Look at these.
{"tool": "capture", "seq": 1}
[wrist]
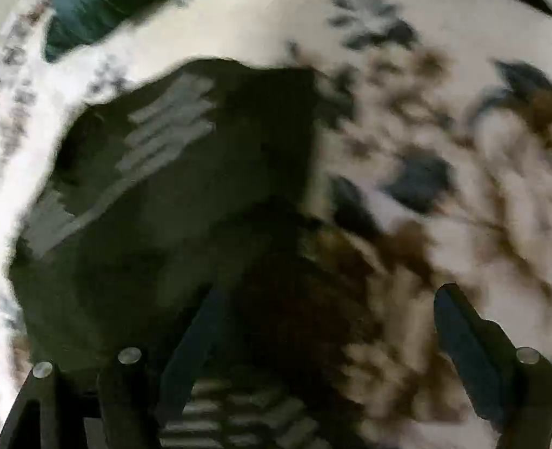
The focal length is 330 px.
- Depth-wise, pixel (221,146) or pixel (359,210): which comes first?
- pixel (359,210)
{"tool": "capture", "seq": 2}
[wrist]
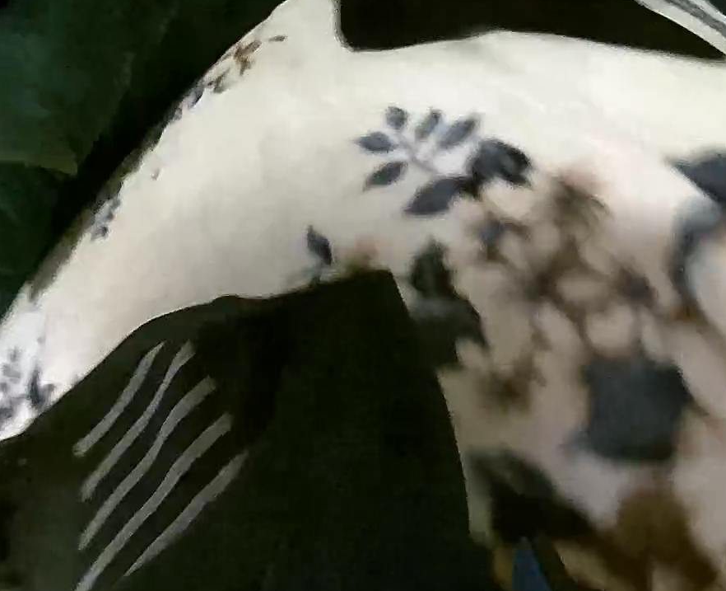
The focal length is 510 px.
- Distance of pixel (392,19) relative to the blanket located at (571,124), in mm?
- about 152 mm
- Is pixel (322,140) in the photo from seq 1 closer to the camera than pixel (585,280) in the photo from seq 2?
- no
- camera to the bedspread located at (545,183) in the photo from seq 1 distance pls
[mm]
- about 187 mm
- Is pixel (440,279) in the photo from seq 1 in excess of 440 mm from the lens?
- no
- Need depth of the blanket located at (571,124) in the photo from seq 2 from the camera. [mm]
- about 236 mm
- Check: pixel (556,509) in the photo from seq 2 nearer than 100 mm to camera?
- no
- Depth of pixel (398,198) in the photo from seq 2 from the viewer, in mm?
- about 254 mm
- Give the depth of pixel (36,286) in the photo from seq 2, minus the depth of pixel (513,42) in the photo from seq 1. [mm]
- 183 mm
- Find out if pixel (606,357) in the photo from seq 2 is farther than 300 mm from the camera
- no
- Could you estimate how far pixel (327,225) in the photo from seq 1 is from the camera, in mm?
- about 257 mm
